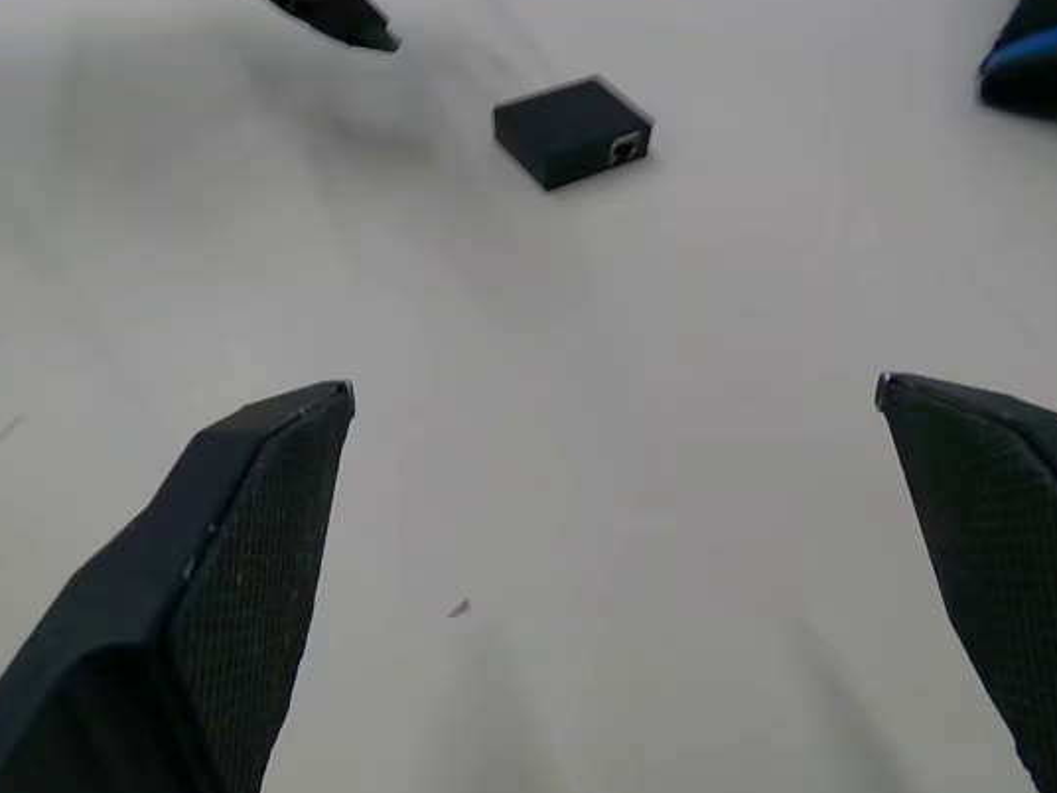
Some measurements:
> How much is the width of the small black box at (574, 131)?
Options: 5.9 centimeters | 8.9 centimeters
5.9 centimeters
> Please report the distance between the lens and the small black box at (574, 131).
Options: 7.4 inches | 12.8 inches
12.8 inches
